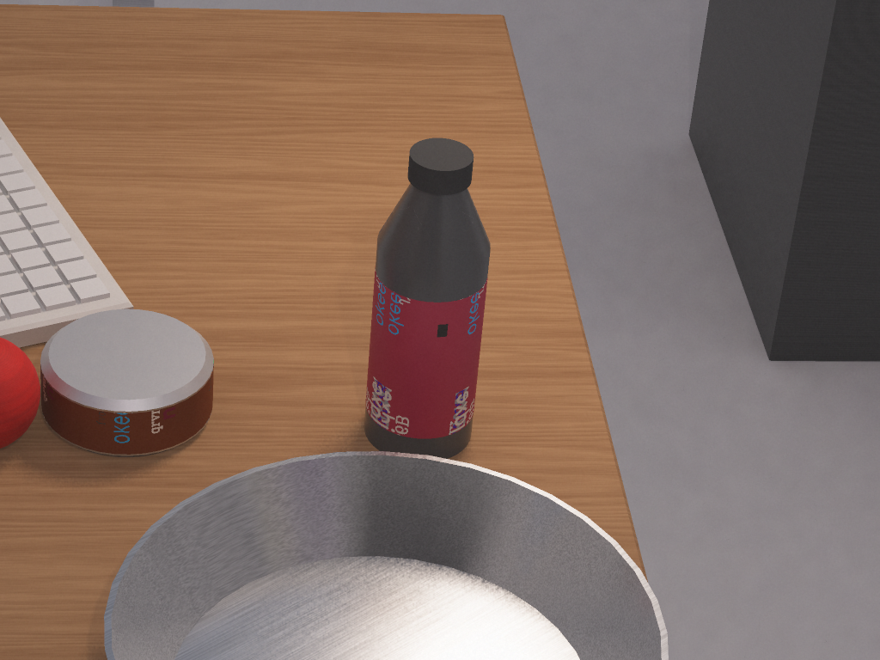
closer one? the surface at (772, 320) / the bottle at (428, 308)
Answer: the bottle at (428, 308)
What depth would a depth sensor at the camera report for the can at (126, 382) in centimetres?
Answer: 117cm
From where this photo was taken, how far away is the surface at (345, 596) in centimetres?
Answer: 110cm
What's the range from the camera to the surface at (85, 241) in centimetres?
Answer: 131cm
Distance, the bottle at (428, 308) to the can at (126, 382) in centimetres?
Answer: 15cm
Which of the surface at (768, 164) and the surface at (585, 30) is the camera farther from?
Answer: the surface at (585, 30)
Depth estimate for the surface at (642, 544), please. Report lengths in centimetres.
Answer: 215cm
